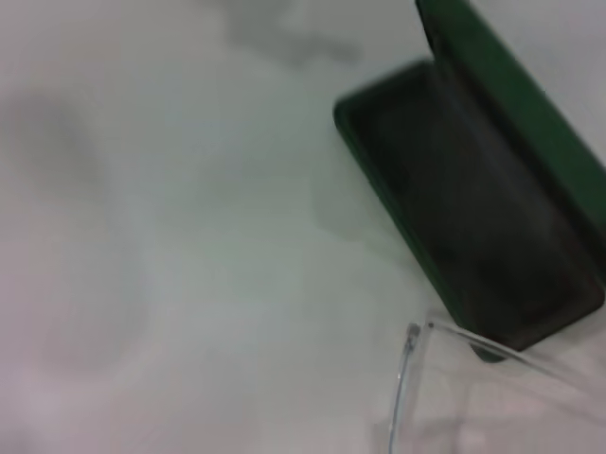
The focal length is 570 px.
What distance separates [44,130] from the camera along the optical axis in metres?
0.350

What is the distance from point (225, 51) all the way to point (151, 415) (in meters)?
0.216

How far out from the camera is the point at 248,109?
34.0 cm

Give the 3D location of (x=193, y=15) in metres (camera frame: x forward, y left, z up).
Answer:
(0.370, 0.074, 0.137)

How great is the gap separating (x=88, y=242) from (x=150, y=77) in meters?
0.110

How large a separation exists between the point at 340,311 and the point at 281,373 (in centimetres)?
4.3

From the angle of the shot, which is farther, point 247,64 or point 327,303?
point 247,64

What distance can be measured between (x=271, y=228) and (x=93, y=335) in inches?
4.26

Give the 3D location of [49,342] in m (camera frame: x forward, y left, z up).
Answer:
(0.301, 0.135, -0.059)

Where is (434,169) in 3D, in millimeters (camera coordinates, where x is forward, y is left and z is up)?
(302, -66, 31)

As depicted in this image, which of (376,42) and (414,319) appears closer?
(414,319)

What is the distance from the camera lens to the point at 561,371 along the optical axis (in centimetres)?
27.5

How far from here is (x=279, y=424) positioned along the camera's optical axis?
0.913 feet

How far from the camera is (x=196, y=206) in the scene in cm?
32.2

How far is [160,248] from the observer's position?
31.5 cm

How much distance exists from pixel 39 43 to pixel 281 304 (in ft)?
0.785

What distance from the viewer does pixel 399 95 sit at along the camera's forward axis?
317 millimetres

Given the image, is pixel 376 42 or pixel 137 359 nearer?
pixel 137 359

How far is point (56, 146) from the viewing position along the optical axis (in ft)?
1.132

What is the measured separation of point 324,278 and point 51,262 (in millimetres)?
150

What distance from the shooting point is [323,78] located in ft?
1.124
